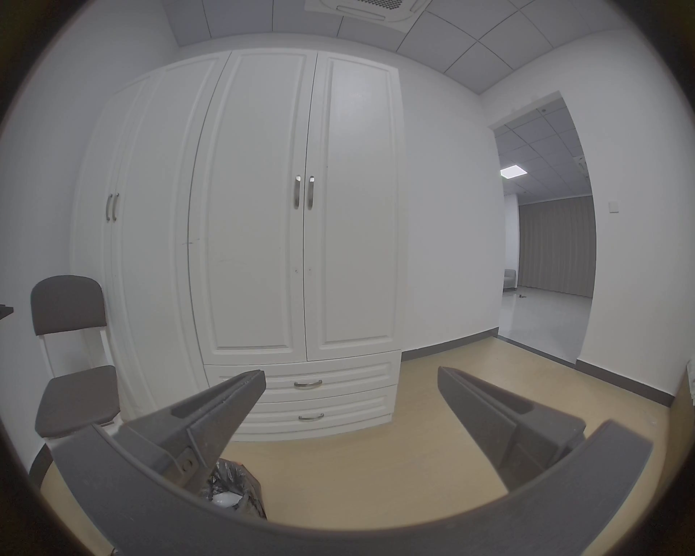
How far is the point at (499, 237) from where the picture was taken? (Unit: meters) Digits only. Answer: 1.627
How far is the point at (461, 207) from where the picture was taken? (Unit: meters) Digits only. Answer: 1.429
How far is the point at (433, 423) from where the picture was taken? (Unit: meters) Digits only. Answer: 0.777
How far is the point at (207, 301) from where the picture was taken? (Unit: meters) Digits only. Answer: 0.542
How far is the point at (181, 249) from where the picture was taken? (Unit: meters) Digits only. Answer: 0.497
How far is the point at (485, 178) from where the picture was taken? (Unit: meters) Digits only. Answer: 1.501
